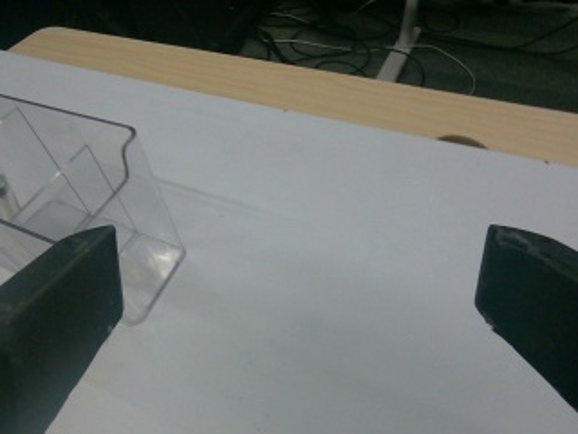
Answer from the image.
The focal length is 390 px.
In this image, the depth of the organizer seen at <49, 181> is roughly 22.9 centimeters.
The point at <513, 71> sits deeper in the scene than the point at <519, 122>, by 105.4 centimeters.
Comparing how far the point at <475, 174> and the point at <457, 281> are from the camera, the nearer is the point at <457, 281>.
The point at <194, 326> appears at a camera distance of 22.0 centimeters.
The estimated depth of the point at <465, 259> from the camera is 24.2 centimeters.
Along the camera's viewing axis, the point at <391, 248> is 24.8 centimeters out.
